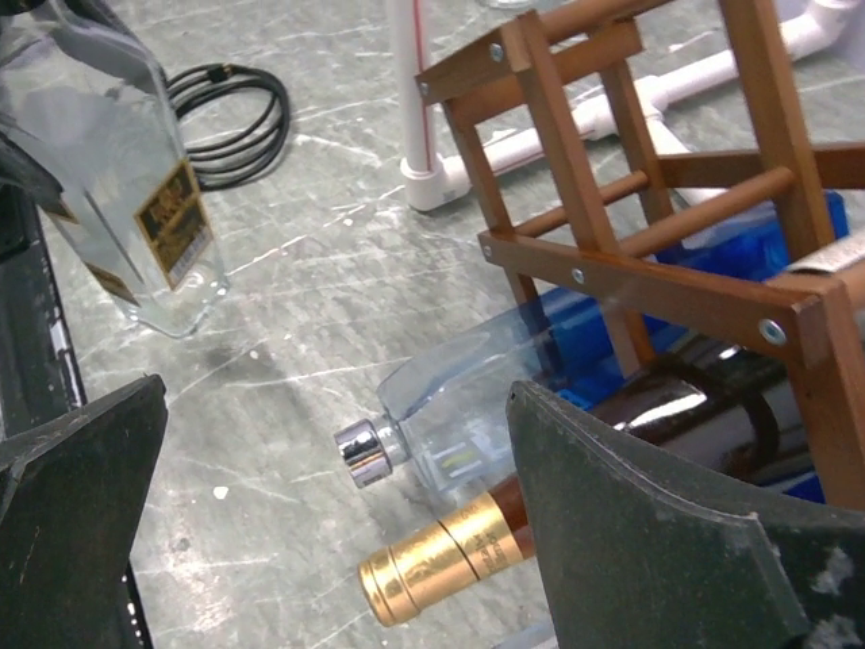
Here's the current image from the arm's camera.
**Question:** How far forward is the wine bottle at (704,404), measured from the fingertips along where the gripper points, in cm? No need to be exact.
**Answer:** 4 centimetres

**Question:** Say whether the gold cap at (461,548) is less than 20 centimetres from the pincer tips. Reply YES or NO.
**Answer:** YES

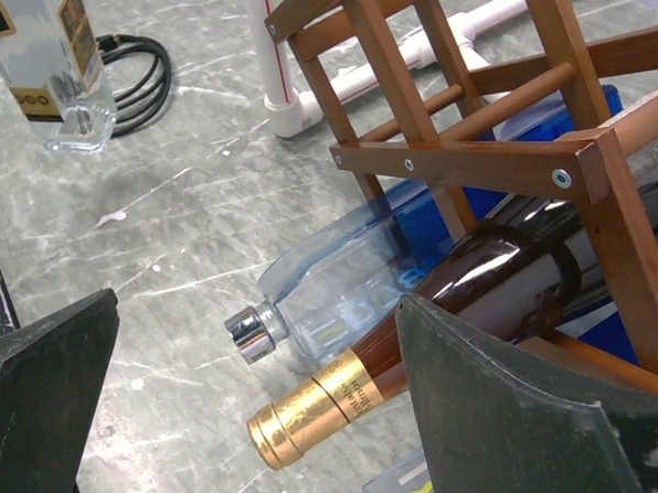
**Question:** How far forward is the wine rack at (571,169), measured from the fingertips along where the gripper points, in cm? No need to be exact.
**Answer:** 4 centimetres

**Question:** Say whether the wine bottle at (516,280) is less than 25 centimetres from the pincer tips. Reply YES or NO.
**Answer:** YES

